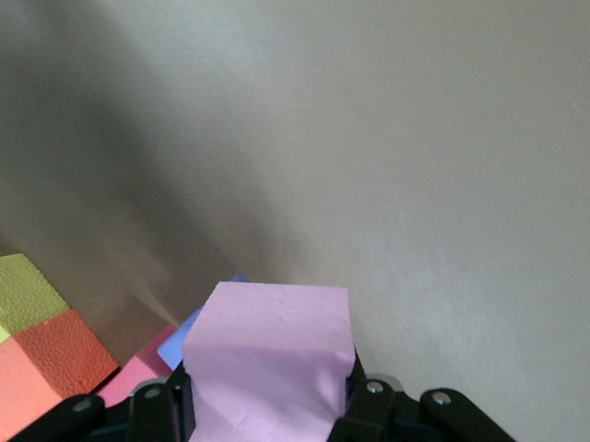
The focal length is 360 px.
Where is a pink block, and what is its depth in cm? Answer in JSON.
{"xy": [269, 349], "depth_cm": 12.1}
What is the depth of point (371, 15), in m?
0.257
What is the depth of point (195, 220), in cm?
27.2
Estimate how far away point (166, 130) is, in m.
0.269
